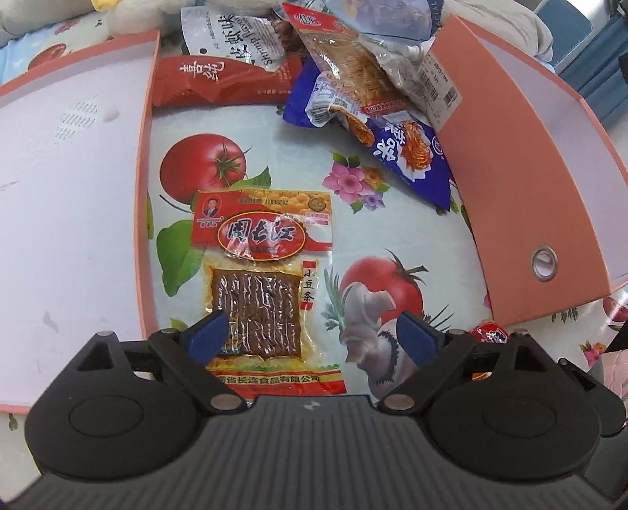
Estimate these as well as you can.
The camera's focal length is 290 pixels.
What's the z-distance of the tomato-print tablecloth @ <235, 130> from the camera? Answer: The camera is 23.0 cm from the tomato-print tablecloth @ <235, 130>.
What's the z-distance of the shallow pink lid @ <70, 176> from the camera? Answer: The camera is 17.5 cm from the shallow pink lid @ <70, 176>.
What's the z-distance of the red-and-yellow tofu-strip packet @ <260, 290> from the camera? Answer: The camera is 18.3 cm from the red-and-yellow tofu-strip packet @ <260, 290>.
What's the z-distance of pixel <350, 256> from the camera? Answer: The camera is 20.9 cm from pixel <350, 256>.
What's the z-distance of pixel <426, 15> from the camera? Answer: The camera is 28.1 cm from pixel <426, 15>.
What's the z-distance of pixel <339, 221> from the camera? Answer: The camera is 21.8 cm from pixel <339, 221>.
